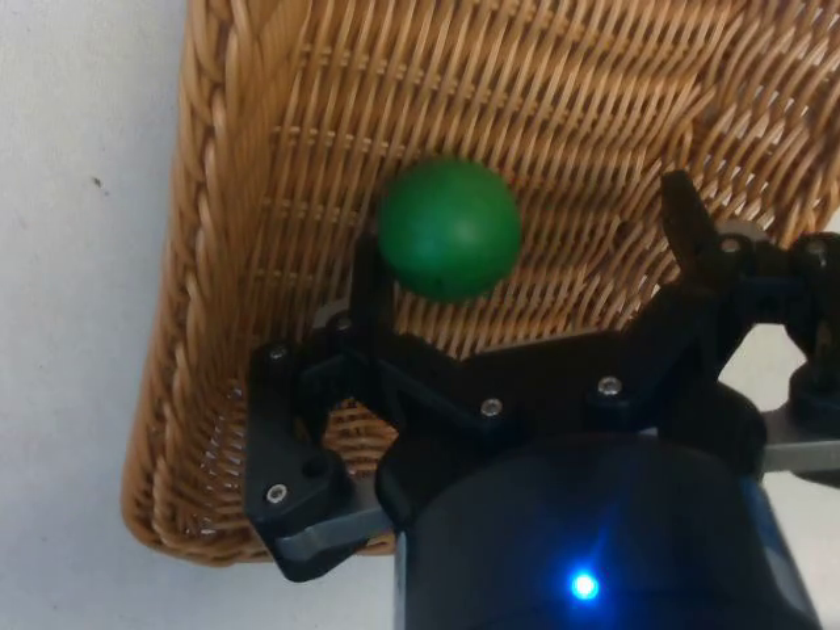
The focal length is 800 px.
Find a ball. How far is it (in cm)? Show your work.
Location: (449, 231)
Endpoints: (377, 230), (521, 230)
Apparent span = 521 - 377 = 144 px
True span ≈ 4.4 cm
Depth = focal length * true span / apparent span = 800 * 4.4 / 144 = 24.4 cm
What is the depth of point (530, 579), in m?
0.103
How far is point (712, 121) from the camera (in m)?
0.262
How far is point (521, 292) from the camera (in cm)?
30.1
